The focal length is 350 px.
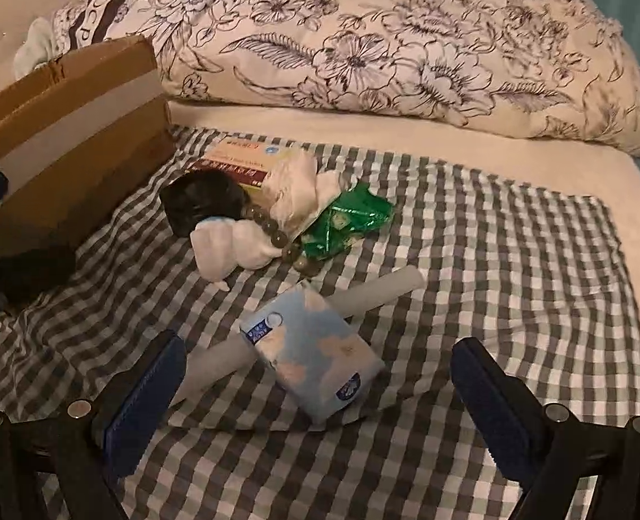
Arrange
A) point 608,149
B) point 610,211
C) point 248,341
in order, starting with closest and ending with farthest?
point 248,341 → point 610,211 → point 608,149

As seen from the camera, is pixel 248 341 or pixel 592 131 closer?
pixel 248 341

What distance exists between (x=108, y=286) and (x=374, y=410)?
0.23 metres

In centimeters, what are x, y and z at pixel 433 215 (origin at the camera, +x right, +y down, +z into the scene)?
(9.7, -3.7, 28.7)

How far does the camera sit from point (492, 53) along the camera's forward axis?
348 mm

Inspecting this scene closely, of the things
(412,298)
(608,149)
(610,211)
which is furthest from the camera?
(608,149)

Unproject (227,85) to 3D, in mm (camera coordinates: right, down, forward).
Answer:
(-130, -242, 433)

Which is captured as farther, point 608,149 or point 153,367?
point 608,149

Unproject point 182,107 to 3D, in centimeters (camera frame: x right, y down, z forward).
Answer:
(-21.6, -23.5, 47.8)

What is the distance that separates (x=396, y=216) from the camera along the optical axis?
0.953 feet

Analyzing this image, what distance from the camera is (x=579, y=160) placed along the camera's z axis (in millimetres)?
361

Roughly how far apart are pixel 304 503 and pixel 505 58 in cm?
49.8

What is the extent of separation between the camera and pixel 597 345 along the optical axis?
0.19m

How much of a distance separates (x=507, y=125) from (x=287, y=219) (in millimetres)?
336

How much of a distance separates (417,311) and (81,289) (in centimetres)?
27.2

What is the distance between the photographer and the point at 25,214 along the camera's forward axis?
0.20 meters

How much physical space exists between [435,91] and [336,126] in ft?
0.44

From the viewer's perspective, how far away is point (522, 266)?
0.24 m

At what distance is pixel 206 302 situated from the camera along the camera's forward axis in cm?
24.9

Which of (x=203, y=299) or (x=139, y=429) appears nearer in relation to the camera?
(x=139, y=429)

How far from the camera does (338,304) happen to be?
242 millimetres

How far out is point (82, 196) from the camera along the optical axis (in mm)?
262

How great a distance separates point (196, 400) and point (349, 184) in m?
0.23
